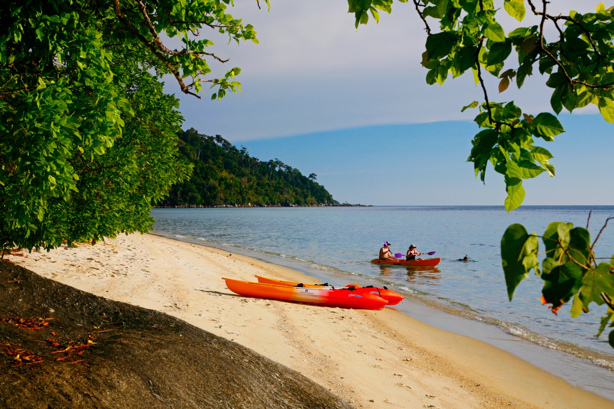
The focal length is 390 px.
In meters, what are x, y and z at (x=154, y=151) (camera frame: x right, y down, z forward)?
(-5.46, -1.90, 13.87)

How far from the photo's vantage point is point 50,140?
3.71 m

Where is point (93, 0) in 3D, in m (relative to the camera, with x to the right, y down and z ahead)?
(-2.62, -2.51, 4.76)

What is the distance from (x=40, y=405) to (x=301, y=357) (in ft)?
17.4

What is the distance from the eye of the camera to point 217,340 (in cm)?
449

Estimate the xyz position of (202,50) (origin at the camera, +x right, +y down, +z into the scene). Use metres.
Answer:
(-1.35, -2.00, 5.02)

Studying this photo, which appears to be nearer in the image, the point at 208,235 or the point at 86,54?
the point at 86,54

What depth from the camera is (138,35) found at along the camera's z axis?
4316 mm

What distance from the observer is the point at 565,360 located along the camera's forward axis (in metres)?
9.70

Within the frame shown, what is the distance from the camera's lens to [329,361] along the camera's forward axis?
7359 millimetres

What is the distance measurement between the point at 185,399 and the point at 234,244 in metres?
32.9

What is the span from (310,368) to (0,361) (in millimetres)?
4967

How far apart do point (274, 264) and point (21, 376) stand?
69.7 feet

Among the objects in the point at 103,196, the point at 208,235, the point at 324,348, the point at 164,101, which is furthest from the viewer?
the point at 208,235

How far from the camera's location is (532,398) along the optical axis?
7.35 meters

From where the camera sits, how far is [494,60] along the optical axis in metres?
1.51

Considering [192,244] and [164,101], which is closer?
[164,101]

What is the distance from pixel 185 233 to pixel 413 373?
136 ft

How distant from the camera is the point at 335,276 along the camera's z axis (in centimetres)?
2105

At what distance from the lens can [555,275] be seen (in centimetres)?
101

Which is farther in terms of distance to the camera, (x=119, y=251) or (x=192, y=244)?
(x=192, y=244)

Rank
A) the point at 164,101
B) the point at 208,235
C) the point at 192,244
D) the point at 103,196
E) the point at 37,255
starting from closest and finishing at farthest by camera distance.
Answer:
the point at 103,196 → the point at 37,255 → the point at 164,101 → the point at 192,244 → the point at 208,235

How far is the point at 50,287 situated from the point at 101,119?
1998 millimetres
